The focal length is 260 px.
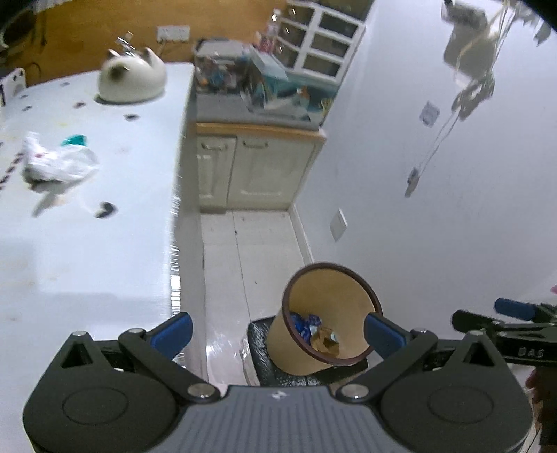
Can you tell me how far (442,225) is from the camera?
0.533m

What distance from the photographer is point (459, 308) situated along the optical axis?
486mm

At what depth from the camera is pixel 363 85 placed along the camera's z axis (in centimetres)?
74.1

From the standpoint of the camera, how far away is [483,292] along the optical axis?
0.425m

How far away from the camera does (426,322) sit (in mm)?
587

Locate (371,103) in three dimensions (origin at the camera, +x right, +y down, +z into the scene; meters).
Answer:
(0.315, -0.503, 0.722)

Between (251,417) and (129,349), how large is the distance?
0.172ft

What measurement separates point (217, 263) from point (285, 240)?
1.232 ft

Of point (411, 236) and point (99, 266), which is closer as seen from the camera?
point (99, 266)

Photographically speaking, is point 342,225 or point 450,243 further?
point 342,225

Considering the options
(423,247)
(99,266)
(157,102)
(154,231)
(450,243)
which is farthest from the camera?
(423,247)

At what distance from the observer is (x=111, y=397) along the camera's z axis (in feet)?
0.160

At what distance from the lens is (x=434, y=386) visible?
0.054 meters

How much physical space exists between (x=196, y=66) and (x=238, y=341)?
3.802 ft

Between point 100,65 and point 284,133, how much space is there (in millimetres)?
1123

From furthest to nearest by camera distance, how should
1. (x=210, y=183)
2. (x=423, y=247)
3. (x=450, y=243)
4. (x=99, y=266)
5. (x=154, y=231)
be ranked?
(x=210, y=183)
(x=423, y=247)
(x=450, y=243)
(x=154, y=231)
(x=99, y=266)

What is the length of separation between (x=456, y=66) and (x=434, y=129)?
189 mm

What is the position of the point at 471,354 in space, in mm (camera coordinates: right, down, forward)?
(73, 38, 72)

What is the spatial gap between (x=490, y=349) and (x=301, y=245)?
4.036 ft

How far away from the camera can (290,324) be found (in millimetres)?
510

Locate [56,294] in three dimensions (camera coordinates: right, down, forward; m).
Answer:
(-0.236, 0.044, 0.198)

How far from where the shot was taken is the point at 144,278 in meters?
0.241

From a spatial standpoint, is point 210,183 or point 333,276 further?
point 210,183
